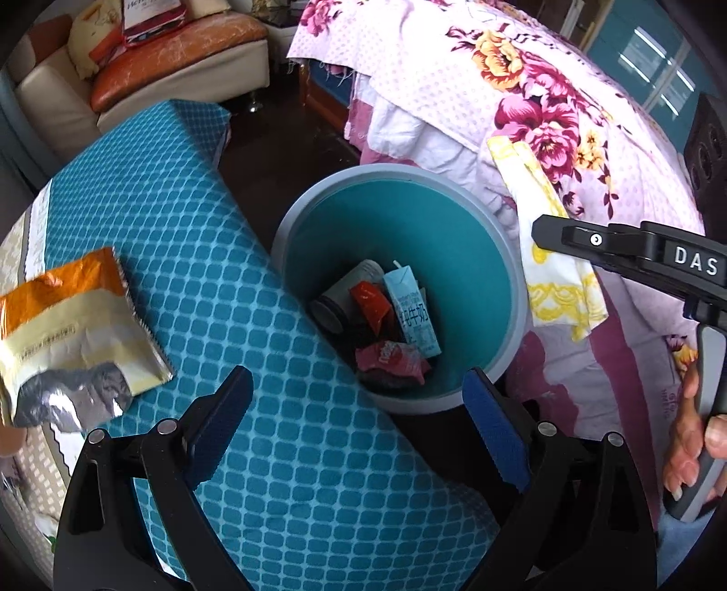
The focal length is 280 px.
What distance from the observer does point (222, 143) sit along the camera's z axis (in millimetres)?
341

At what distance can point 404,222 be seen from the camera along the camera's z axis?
1.071 ft

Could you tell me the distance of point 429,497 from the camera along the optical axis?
4.71 inches

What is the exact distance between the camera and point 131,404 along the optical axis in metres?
0.117

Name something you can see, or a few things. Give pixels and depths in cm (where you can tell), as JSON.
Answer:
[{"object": "light blue carton", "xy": [411, 309], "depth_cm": 34.4}, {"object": "bench", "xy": [191, 218], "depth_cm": 16.1}, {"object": "snack bag", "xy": [77, 318]}, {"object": "bin", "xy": [514, 273], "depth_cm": 24.4}, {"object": "bed cover", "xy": [545, 100], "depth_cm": 20.1}, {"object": "red wrapper", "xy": [391, 357], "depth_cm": 28.3}]

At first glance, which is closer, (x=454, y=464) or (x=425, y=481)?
(x=425, y=481)

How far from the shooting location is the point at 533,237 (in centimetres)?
12.6

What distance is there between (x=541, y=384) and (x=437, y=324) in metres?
0.234

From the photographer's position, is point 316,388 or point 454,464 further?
point 454,464

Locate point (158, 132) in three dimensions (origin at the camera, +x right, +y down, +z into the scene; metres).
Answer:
(-0.200, -0.165, 0.194)

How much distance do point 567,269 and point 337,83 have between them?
57.3 cm

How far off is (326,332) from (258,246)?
0.739 ft

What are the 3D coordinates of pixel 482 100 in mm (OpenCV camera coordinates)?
(154, -238, 254)

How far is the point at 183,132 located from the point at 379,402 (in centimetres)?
29.4

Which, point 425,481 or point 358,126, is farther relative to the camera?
point 358,126

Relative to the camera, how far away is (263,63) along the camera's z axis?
2.284 feet

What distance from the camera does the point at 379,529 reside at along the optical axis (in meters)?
0.111

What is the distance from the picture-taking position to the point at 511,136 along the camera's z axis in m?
0.246
